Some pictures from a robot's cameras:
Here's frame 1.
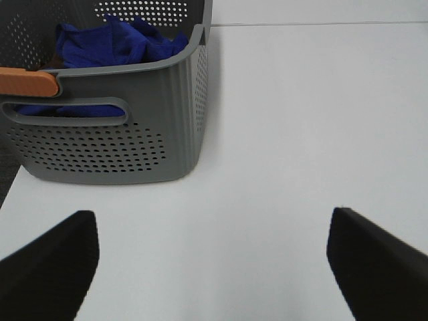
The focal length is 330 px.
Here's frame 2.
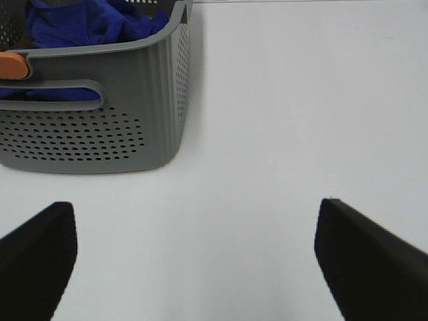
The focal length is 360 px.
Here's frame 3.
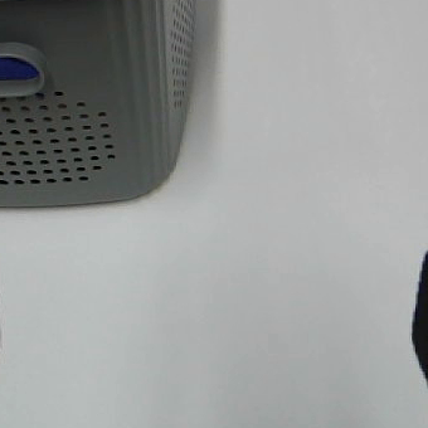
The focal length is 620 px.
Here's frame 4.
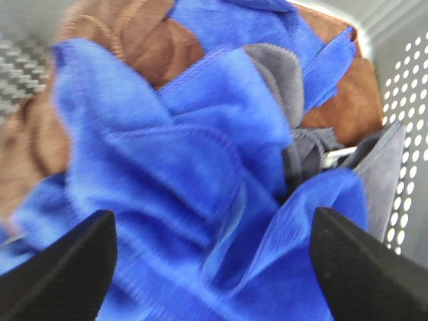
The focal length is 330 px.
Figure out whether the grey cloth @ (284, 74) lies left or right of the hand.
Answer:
right
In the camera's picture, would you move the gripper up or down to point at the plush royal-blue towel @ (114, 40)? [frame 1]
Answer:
up
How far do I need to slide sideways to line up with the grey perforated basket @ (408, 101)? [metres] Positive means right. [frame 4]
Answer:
0.135
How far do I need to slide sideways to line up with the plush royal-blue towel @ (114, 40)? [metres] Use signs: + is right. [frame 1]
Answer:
-0.126
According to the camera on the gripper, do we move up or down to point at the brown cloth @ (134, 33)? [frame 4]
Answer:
up
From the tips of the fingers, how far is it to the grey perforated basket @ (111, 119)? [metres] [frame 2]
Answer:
0.246
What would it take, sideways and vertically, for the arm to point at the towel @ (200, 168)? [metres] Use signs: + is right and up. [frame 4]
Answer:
[-0.006, 0.000]
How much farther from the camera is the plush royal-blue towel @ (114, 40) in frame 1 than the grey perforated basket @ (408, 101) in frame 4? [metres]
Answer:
0.214
